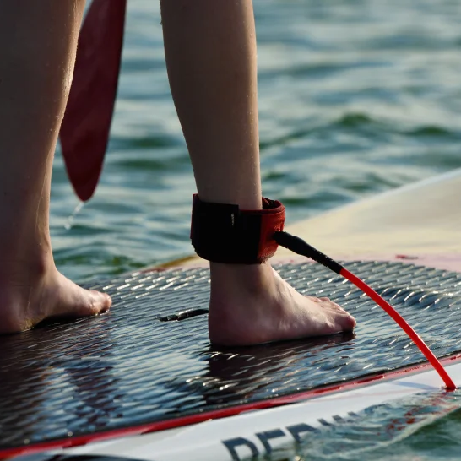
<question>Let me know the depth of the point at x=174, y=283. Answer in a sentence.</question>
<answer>The camera sees the point at x=174, y=283 at a depth of 2.91 m.</answer>
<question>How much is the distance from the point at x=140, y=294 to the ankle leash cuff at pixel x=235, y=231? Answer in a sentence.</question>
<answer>The ankle leash cuff at pixel x=235, y=231 lies at a distance from the point at x=140, y=294 of about 0.56 m.</answer>
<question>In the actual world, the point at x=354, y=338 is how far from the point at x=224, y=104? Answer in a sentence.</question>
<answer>The estimated distance from the point at x=224, y=104 to the point at x=354, y=338 is 0.44 m.</answer>
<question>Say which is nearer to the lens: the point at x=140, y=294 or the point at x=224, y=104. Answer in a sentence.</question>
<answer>Checking the point at x=140, y=294 against the point at x=224, y=104, the one with less depth is the point at x=224, y=104.</answer>
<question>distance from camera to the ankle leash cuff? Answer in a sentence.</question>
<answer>Seen from the camera, the ankle leash cuff lies at a depth of 2.31 m.</answer>
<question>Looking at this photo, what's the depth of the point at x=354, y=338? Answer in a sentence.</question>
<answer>In this image, the depth of the point at x=354, y=338 is roughly 2.45 m.</answer>
